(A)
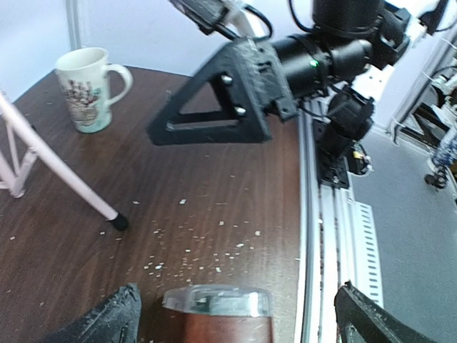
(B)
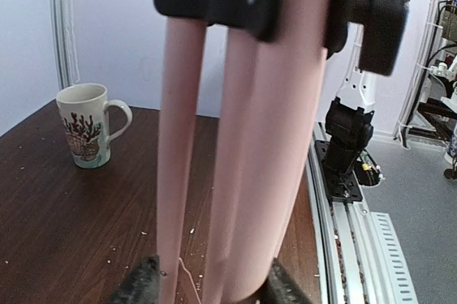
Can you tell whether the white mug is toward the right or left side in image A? left
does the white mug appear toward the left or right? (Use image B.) left
